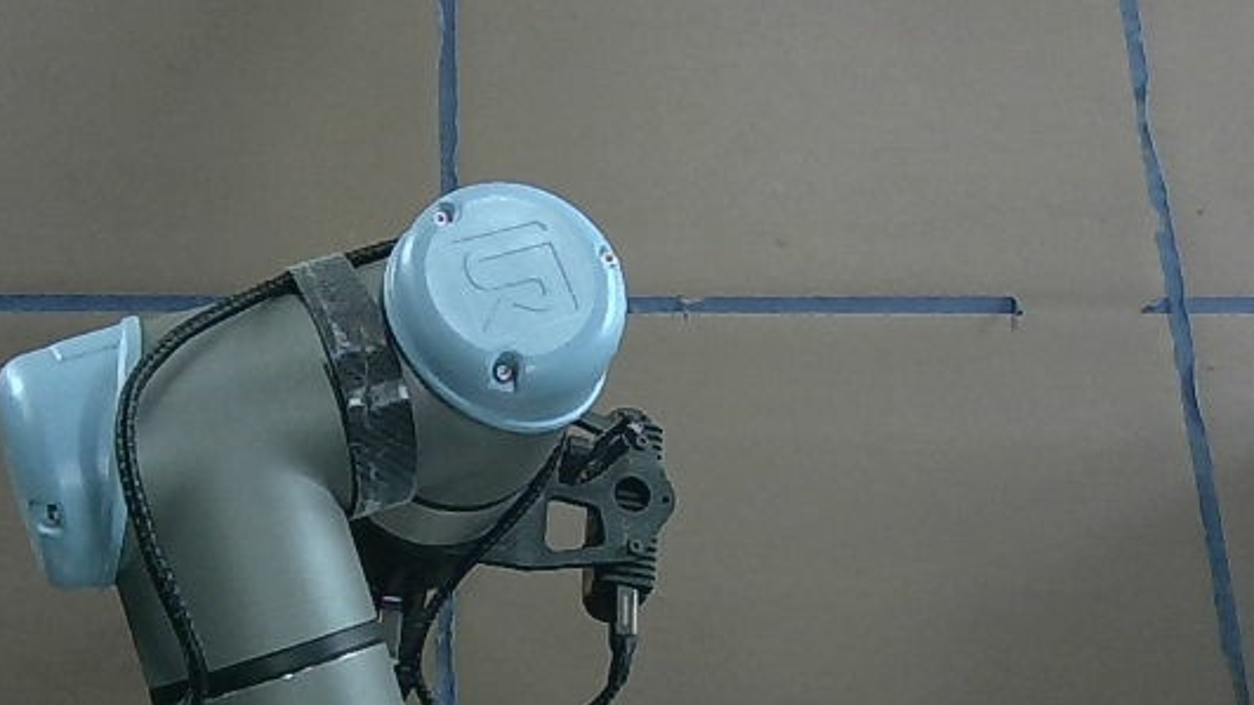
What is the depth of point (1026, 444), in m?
0.874
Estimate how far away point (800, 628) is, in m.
0.837
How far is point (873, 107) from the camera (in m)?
0.943
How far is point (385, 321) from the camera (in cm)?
50.8
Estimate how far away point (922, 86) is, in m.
0.951
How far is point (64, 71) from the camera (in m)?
0.948
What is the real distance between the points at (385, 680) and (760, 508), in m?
0.394
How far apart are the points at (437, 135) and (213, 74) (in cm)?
13.5
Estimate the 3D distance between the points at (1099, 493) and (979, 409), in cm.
7.6
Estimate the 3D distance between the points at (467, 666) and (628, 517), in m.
0.196
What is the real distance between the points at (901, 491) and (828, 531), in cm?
4.6
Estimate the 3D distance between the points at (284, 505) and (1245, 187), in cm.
68.1
